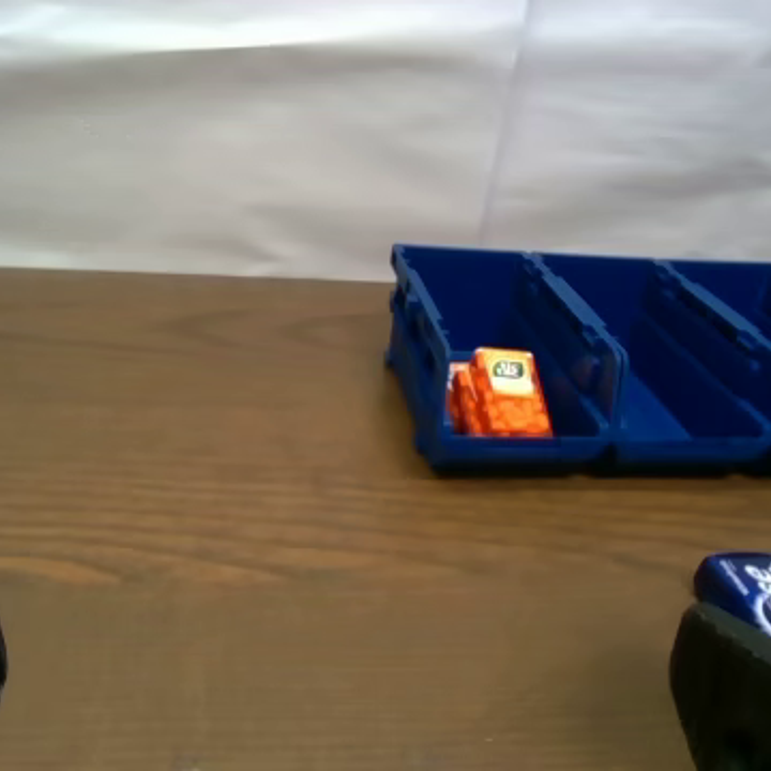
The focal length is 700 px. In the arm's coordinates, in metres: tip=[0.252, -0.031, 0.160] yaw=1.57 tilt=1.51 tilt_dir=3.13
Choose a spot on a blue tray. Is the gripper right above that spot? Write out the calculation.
Blue tray: pixel (712, 365)
Spot straight below the gripper: below the image
Offset right in the image ≈ 0.236 m
Offset up in the image ≈ 0.330 m
Image right, in the arm's axes = (cos(yaw), sin(yaw)) = (cos(1.57), sin(1.57)) = (0.001, 1.000)
Image up, in the arm's axes = (-sin(yaw), cos(yaw)) = (-1.000, 0.001)
Move = offset right × image right + offset up × image up = 0.236 × (0.001, 1.000) + 0.330 × (-1.000, 0.001) = (-0.330, 0.236) m
Target = tip + move = (0.252, -0.031) + (-0.330, 0.236) = (-0.078, 0.205) m
Length of the move = √((-0.330)² + 0.236²) = 0.406 m
Lined up (within 0.02 m)? 0.406 ≥ 0.02, so no
